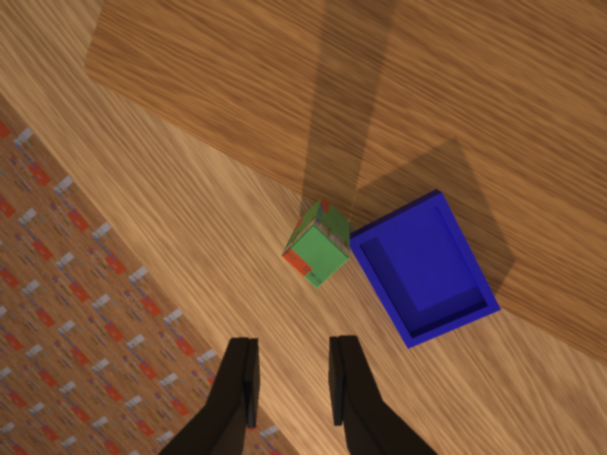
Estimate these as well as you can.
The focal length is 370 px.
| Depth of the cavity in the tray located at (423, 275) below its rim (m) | 0.008 |
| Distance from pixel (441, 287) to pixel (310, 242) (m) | 0.111 |
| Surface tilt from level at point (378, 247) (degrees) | 0 |
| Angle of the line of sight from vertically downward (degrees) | 16 |
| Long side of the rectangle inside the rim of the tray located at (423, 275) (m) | 0.071 |
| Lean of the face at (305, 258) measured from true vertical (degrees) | 90 |
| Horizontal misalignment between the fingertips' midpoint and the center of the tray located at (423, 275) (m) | 0.067 |
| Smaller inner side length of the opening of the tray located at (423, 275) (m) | 0.050 |
